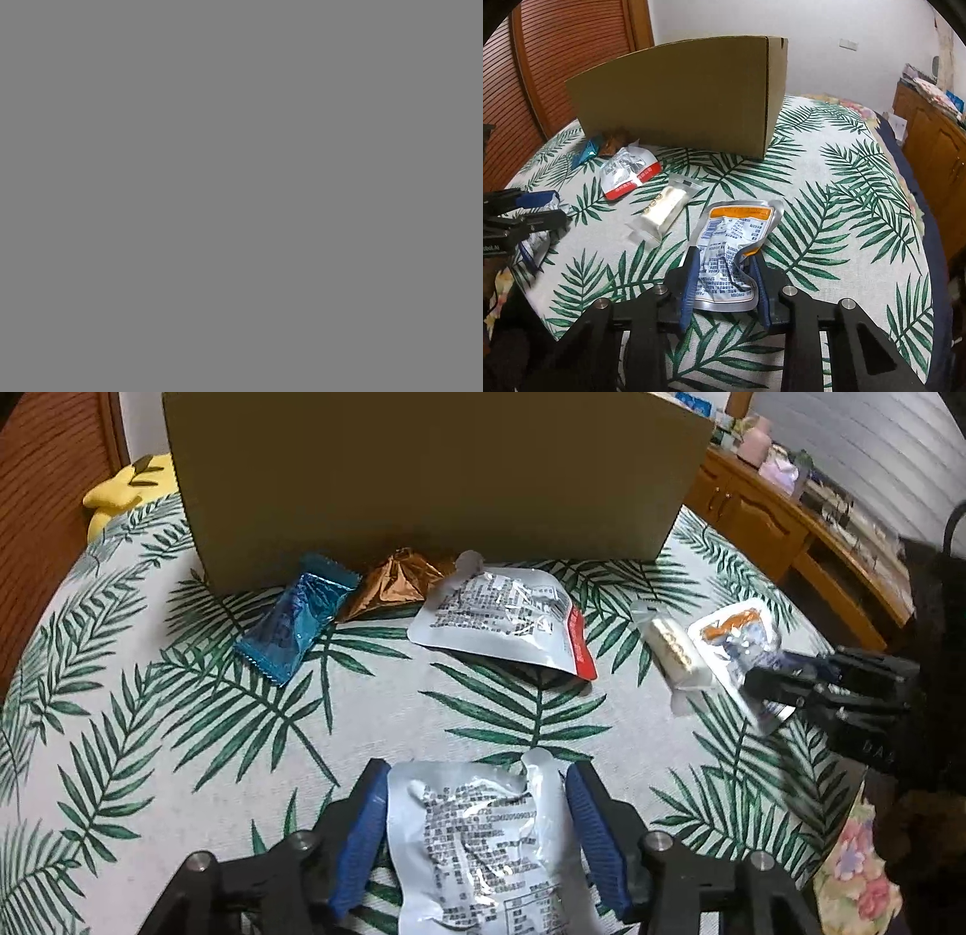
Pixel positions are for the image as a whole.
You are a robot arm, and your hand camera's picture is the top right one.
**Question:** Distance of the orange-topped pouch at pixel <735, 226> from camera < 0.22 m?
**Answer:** yes

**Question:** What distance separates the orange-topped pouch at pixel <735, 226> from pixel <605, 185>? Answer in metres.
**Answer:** 0.143 m

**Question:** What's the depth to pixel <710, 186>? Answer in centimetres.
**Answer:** 18.0 cm

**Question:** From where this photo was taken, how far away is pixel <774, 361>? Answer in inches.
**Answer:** 3.2 in

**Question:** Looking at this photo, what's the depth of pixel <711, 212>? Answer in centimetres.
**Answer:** 14.3 cm

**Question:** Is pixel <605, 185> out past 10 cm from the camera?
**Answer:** yes

